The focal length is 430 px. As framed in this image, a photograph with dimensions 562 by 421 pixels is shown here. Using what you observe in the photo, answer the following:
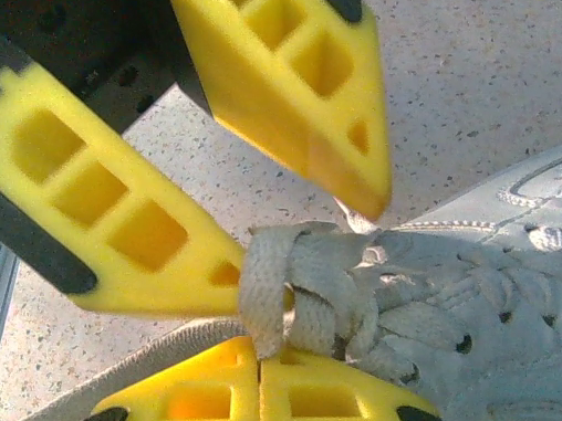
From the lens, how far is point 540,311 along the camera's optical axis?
10.3 cm

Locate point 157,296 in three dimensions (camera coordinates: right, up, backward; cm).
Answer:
(-2.1, -1.4, -7.2)

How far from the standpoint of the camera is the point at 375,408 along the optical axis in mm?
65

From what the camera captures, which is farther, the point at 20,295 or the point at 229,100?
the point at 20,295

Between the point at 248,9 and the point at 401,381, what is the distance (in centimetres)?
7.8

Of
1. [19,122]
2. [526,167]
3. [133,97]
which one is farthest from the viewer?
[526,167]

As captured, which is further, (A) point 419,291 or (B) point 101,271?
(A) point 419,291

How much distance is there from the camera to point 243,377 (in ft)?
0.240

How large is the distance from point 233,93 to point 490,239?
90mm

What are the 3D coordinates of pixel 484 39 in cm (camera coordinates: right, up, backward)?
(12.0, 10.2, -26.1)

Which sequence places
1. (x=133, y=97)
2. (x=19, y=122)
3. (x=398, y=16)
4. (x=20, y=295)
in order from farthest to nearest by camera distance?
(x=398, y=16) → (x=20, y=295) → (x=133, y=97) → (x=19, y=122)

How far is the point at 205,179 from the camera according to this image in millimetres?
273

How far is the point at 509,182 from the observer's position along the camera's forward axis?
0.534 feet

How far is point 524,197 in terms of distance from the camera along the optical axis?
5.84 inches

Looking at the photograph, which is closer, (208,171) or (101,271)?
(101,271)

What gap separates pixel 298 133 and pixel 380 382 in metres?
0.049

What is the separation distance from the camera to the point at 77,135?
0.072 m

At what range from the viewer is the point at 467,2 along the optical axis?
0.921 feet

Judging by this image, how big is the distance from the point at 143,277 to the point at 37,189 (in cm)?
2.3

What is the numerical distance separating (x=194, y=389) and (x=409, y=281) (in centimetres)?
5.4

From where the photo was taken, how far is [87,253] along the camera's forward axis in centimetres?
6.9

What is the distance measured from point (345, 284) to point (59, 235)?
0.170 feet

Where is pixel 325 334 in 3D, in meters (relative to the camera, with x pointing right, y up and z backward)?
(0.008, -0.023, -0.081)
